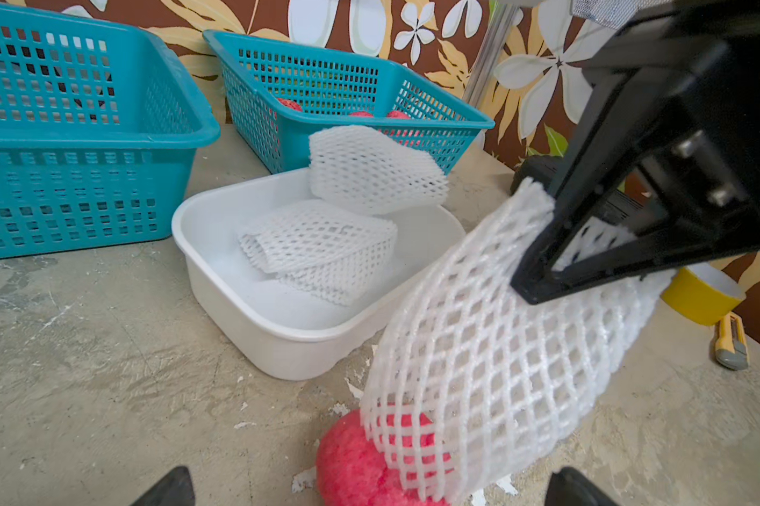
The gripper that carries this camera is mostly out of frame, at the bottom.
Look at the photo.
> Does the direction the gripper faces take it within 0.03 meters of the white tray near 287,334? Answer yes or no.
no
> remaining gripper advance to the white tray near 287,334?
113 millimeters
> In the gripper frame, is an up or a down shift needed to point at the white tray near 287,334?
down
